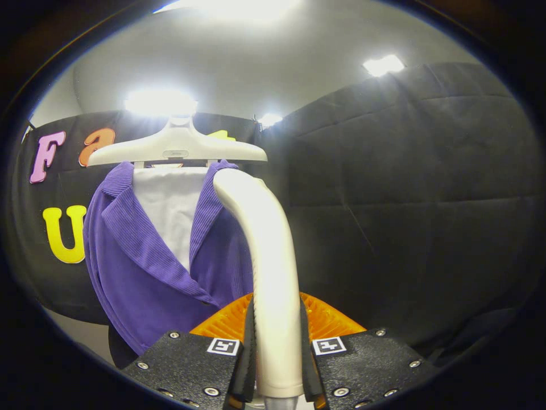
**Question:** Checking: how far is the garment steamer at (x=265, y=251) from my camera right now?
**Answer:** around 11.6 centimeters

**Question:** How far back is the white board at (x=169, y=211) relative to the purple corduroy jacket at (x=135, y=267), as seen by the camera?
**Answer:** around 5.9 centimeters

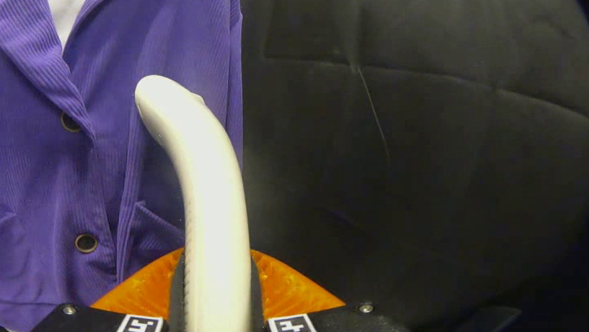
**Question:** Checking: how far is the purple ribbed jacket at (x=30, y=117) from my camera right now?
**Answer:** around 11.9 centimeters

**Question:** How far back is the point at (x=226, y=92) relative to the point at (x=73, y=125), as seen by the camera?
**Answer:** around 9.9 centimeters

